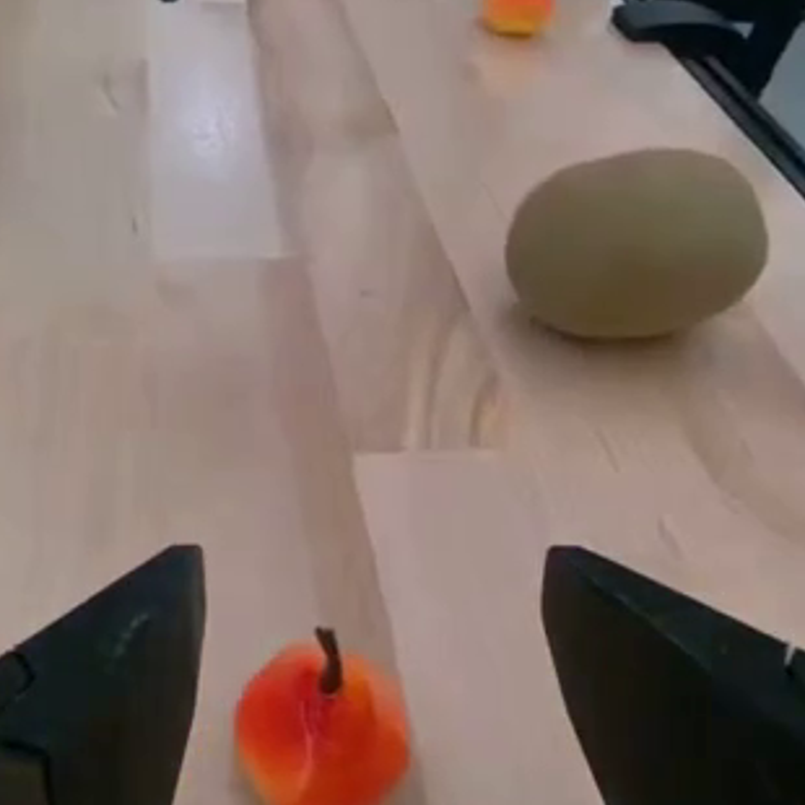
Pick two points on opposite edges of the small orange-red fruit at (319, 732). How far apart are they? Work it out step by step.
Actual span ~ 3.2 cm
Edge pixels: (258, 671), (386, 799)
Apparent span = sqrt((386 - 258)**2 + (799 - 671)**2) = 181 px
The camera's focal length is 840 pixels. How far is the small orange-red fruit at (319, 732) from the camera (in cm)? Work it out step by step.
Distance = focal length * actual span / apparent span = 840 * 3.2 / 181 = 14.9 cm
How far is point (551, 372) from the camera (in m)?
0.235
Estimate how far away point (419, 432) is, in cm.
21.5
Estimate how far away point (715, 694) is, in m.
0.070
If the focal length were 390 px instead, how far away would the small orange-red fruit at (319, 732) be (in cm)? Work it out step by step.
Distance = focal length * actual span / apparent span = 390 * 3.2 / 181 = 6.9 cm
